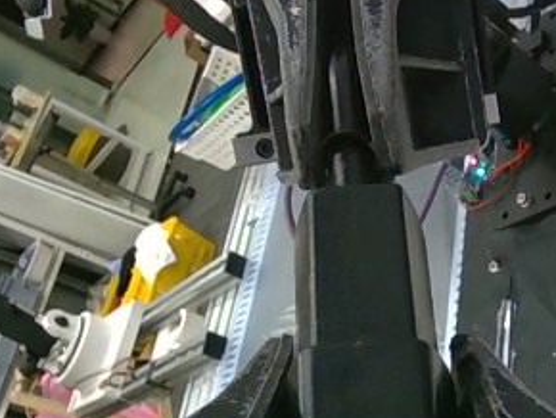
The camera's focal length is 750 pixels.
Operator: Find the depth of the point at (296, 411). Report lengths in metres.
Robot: about 0.111 m
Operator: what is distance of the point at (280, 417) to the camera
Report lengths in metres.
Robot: about 0.099 m
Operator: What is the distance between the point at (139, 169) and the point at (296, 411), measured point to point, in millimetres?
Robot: about 4785 mm
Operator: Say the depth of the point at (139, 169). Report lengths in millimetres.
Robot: about 4814 mm
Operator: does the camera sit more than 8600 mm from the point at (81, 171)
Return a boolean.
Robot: false
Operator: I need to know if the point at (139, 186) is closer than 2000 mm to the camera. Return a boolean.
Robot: false
